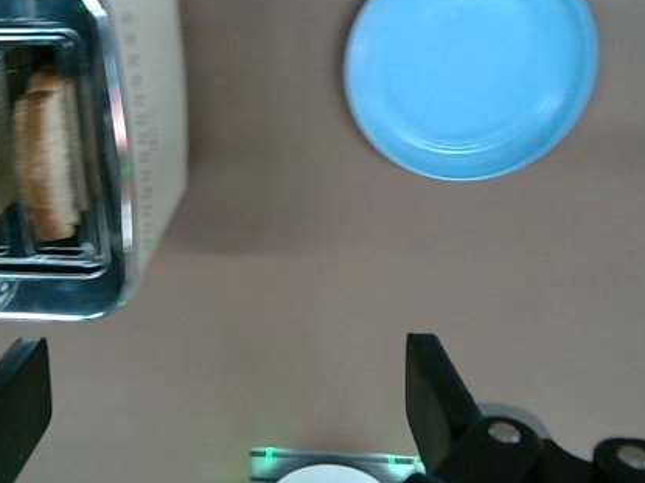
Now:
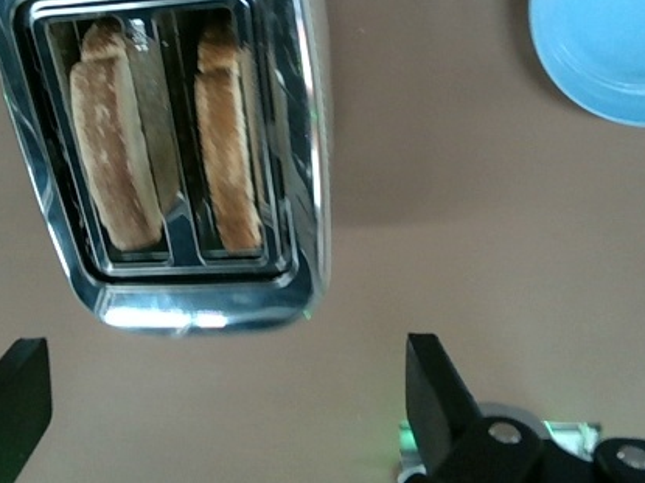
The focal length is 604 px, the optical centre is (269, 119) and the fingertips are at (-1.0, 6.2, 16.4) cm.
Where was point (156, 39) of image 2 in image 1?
[1, 66]
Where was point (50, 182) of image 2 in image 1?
out of view
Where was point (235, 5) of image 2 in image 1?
[60, 45]
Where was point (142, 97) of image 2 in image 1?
out of view
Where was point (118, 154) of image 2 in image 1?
out of view
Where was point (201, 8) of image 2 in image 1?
[33, 44]
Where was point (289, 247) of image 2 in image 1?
[103, 245]
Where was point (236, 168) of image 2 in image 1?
[41, 168]
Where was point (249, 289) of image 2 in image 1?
[70, 280]
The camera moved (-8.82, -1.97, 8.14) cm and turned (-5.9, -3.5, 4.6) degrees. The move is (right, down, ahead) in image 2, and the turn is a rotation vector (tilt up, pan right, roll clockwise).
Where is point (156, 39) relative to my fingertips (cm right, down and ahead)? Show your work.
Match in image 1: (1, 66)
Lens distortion: small
With the camera's turn undone = (1, 66) rotated by (5.9, 3.5, -4.6) degrees = (35, 25)
Shift in x = 35 - 156 = -121 px
Pixels from centre = 35 - 269 = -234 px
Depth = (focal length * move right - pixels from centre * move ahead) / shift = (604 * (-8.82) - (-234) * 8.14) / (-121) = (-5327.28 - (-1904.76)) / (-121) = -3422.52 / (-121) = 28.3 cm
Right of the camera = (x - centre x) * depth / focal length = (156 - 269) * 28.3 / 604 = -5.3 cm
Down from the camera = (y - centre y) * depth / focal length = (39 - 119) * 28.3 / 604 = -3.7 cm
Offset = (right, down, depth) - fingertips = (-5.3, -3.7, 28.3) - (-1.0, 6.2, 16.4) = (-4.3, -9.9, 11.9) cm
Between the fingers? no
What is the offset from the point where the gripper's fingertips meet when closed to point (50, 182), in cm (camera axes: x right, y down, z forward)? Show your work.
Match in image 1: out of view, so can't triangulate
Depth by eye: about 30.9 cm
Right of the camera = (x - centre x) * depth / focal length = (50 - 269) * 30.9 / 604 = -11.2 cm
Down from the camera = (y - centre y) * depth / focal length = (182 - 119) * 30.9 / 604 = 3.2 cm
Offset = (right, down, depth) - fingertips = (-11.2, 3.2, 30.9) - (-1.0, 6.2, 16.4) = (-10.2, -3.0, 14.5) cm
Between the fingers? no
